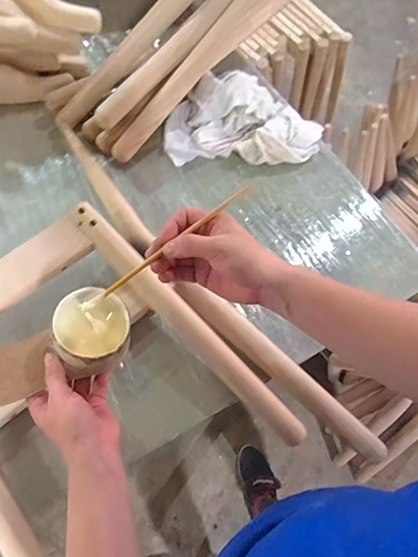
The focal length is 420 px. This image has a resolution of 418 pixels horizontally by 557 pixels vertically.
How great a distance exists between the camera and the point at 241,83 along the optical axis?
0.74m

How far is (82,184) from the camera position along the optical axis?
0.69 m

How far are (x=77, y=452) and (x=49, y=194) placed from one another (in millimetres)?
451

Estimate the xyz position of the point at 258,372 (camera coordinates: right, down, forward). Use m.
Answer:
(0.066, 0.128, 0.570)

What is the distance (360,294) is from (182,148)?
0.45m

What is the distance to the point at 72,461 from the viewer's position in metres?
0.37

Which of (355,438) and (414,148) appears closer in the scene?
(355,438)

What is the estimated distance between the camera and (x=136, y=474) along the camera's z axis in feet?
3.95

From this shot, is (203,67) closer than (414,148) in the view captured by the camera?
Yes

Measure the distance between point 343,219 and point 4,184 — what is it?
21.67 inches

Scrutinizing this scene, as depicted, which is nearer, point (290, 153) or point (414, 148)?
point (290, 153)

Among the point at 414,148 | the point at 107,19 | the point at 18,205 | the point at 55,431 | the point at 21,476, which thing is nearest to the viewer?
the point at 55,431

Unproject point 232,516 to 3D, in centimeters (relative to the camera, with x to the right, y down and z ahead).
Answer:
(6.7, 68.9, 118.5)

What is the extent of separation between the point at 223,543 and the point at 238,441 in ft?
0.94

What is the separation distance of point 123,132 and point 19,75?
22.2 cm

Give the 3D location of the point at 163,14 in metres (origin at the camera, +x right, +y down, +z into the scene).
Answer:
(-0.078, -0.430, 0.730)

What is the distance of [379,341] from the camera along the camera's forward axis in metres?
0.39

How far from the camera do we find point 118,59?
0.74 metres

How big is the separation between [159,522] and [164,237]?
1.05 m

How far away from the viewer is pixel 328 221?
704 mm

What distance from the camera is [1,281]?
0.54 meters

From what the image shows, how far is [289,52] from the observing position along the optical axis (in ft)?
4.99

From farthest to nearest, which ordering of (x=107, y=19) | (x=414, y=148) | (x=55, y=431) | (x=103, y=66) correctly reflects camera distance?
1. (x=414, y=148)
2. (x=107, y=19)
3. (x=103, y=66)
4. (x=55, y=431)
